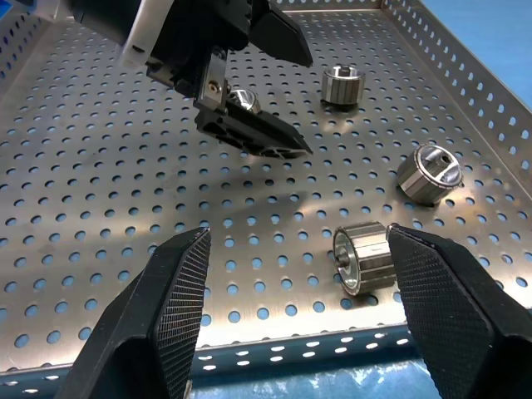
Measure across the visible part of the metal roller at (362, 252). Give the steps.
Real size ≈ 3.4 cm
Endpoints: (356, 224), (370, 291)
Size in pixels = √((370 - 356)² + (291 - 224)²) = 68 px
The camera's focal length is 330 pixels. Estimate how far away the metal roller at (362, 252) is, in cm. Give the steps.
Distance = focal length · real size / size in pixels = 330 · 3.4 / 68 = 16.5 cm
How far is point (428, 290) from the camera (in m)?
0.080
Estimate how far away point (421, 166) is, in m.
0.208
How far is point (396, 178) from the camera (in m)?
0.237
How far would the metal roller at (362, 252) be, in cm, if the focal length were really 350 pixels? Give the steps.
Distance = focal length · real size / size in pixels = 350 · 3.4 / 68 = 17.5 cm
